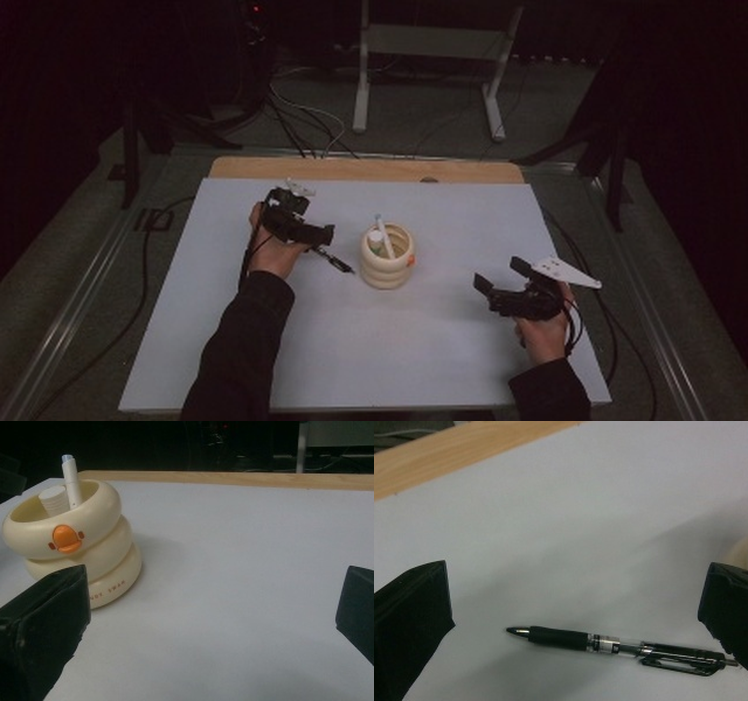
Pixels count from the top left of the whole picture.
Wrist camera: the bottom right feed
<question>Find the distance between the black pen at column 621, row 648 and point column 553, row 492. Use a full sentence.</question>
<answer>In the real scene, the black pen at column 621, row 648 and point column 553, row 492 are separated by 145 mm, point to point.</answer>
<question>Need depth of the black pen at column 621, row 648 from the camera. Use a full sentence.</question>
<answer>Along the camera's viewing axis, the black pen at column 621, row 648 is 167 mm out.</answer>
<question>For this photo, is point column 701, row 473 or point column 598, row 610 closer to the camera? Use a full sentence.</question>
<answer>In this photo, of point column 701, row 473 and point column 598, row 610, the one closer to the camera is point column 598, row 610.</answer>
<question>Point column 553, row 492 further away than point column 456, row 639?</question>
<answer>yes</answer>
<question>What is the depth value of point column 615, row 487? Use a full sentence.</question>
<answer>Measured from the camera, point column 615, row 487 is 235 mm away.</answer>
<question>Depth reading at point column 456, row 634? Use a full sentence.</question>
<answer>As far as I can tell, point column 456, row 634 is 176 mm from the camera.</answer>
